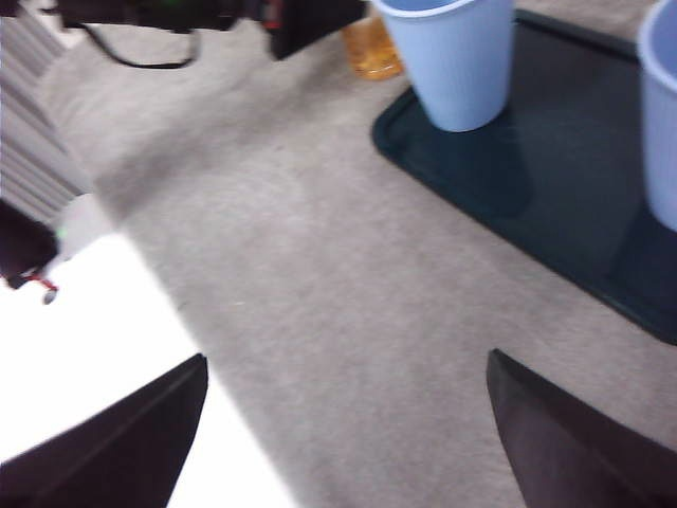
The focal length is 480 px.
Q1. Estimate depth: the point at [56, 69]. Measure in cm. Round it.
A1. 70 cm

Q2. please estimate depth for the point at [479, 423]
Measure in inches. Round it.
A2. 10 in

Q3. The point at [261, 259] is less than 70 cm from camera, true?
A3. Yes

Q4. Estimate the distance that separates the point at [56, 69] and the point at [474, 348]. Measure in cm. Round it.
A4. 73 cm

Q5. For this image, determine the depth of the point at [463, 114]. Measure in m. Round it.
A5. 0.33 m

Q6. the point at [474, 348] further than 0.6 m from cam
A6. No

